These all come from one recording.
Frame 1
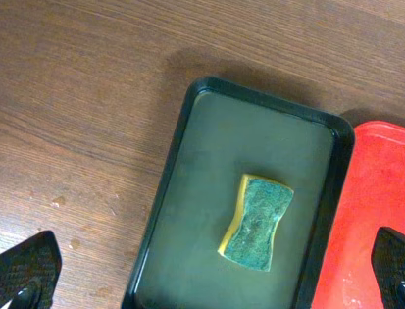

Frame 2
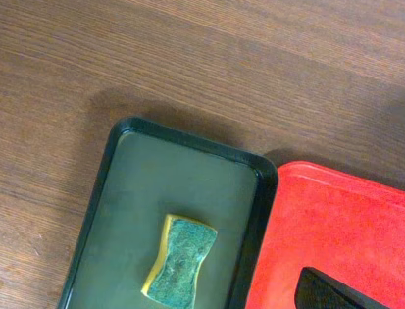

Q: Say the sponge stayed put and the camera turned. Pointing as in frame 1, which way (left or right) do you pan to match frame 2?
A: right
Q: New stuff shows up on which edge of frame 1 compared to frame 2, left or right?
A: left
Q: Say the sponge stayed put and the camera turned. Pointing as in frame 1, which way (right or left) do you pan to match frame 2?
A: right
